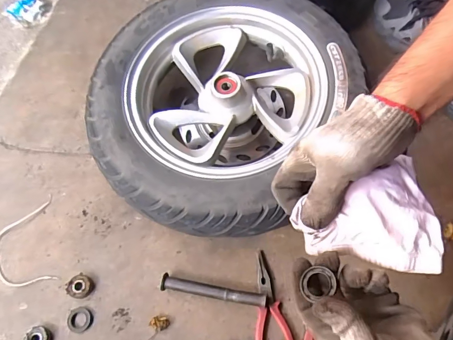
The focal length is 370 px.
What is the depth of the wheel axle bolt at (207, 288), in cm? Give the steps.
Opposite edges: (160, 281), (267, 299)
Real span ~ 14.5 cm
Apparent span = sqrt((267 - 160)**2 + (299 - 281)**2) = 109 px
Distance = focal length * real span / apparent span = 370 * 14.5 / 109 = 49.2 cm
